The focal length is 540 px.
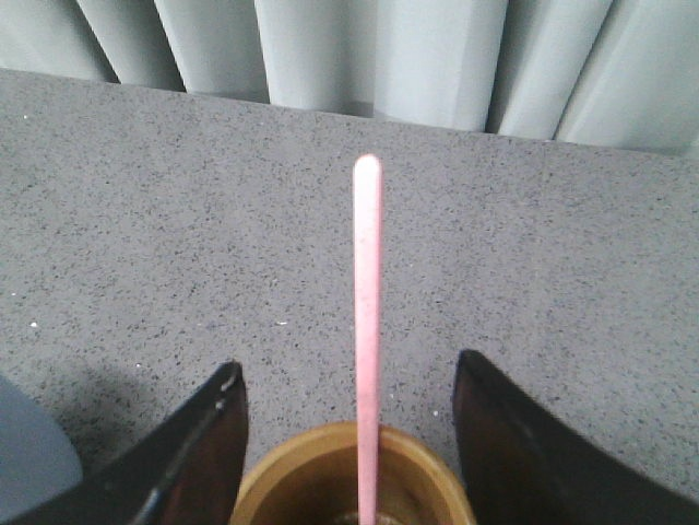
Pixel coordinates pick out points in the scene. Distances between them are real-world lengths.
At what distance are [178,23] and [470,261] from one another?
300 mm

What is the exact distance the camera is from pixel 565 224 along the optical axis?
37.9 cm

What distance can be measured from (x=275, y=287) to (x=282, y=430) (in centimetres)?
9.6

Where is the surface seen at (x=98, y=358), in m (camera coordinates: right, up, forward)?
(-0.154, -0.067, 0.338)

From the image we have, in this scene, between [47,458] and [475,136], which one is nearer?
[47,458]

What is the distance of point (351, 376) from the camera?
322mm

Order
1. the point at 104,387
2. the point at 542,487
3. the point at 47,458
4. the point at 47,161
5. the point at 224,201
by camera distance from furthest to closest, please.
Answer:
the point at 47,161, the point at 224,201, the point at 104,387, the point at 47,458, the point at 542,487

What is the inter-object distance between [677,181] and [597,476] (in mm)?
396

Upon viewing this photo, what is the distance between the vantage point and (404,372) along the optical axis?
323 mm

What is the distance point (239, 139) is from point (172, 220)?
0.303 ft

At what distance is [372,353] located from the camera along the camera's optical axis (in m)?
0.16

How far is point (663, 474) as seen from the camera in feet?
0.93

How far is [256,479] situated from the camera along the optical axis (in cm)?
17.2

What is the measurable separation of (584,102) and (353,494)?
12.81 inches

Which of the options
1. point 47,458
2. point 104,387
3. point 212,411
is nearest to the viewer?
point 212,411

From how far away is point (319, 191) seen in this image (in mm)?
408

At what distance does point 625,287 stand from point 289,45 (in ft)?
0.97

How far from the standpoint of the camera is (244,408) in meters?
0.11

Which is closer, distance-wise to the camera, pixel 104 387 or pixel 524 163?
pixel 104 387

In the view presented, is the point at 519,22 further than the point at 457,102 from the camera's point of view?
No

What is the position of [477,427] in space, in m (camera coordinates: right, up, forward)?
(0.024, -0.032, 0.097)

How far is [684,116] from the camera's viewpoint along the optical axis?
1.345 ft

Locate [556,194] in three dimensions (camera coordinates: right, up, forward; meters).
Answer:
(0.154, 0.041, 0.395)
